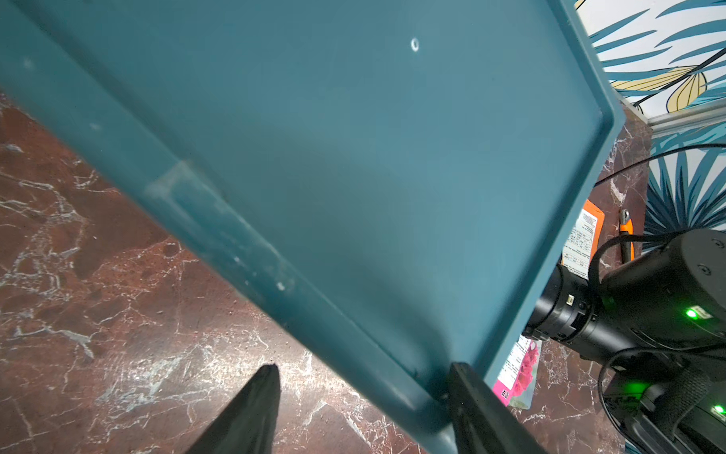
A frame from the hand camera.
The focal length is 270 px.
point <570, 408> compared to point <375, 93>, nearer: point <375, 93>
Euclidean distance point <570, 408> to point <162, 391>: 636 millimetres
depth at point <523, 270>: 130 millimetres
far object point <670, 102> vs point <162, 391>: point <670, 102>
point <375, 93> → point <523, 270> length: 104 millimetres
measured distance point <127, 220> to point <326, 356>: 256 millimetres
